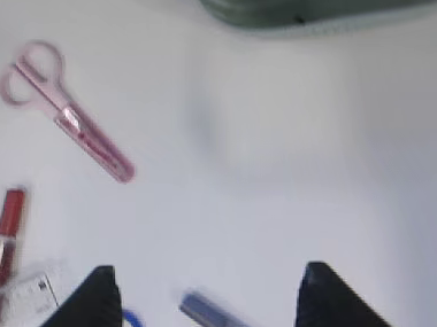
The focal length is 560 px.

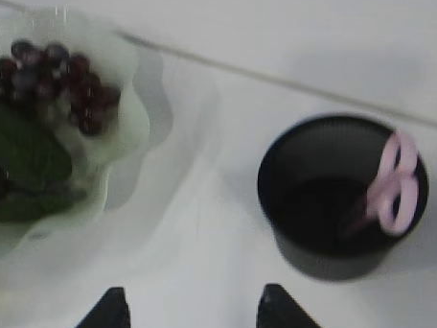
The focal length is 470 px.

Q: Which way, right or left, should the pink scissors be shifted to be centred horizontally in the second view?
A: left
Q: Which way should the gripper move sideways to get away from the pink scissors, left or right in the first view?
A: right
